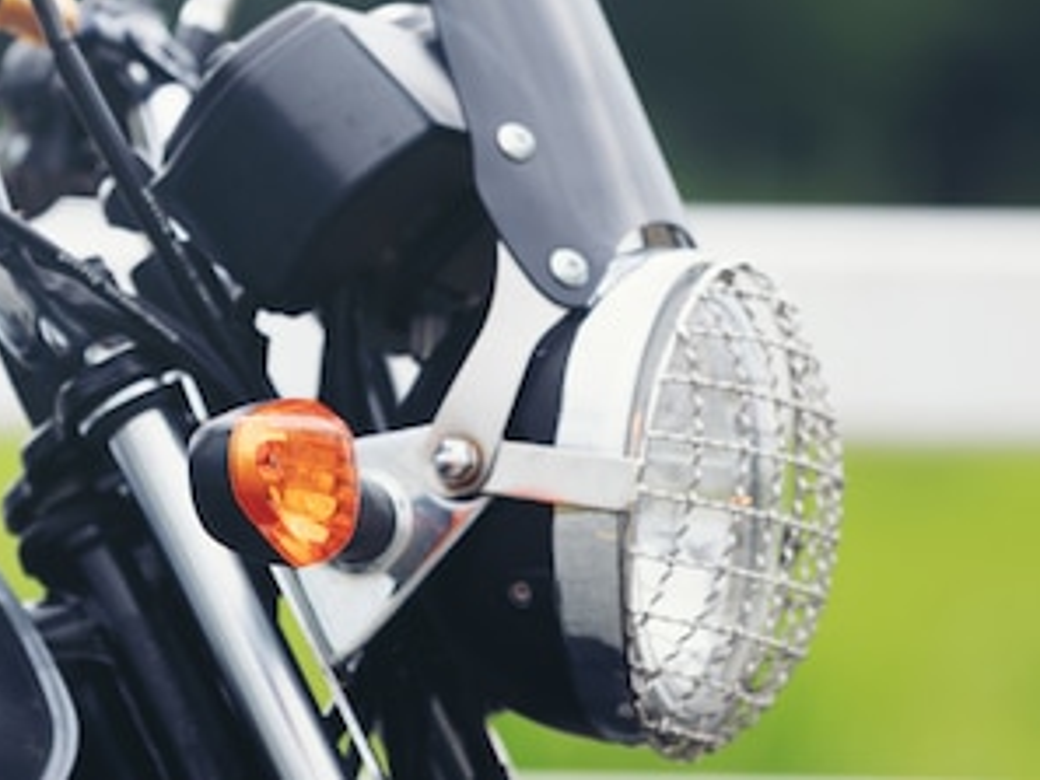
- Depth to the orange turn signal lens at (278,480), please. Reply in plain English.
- About 4.1 feet.
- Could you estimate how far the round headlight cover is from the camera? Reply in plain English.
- I'd say 4.2 feet.
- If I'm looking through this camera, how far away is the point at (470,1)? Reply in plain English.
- It's 4.5 feet away.
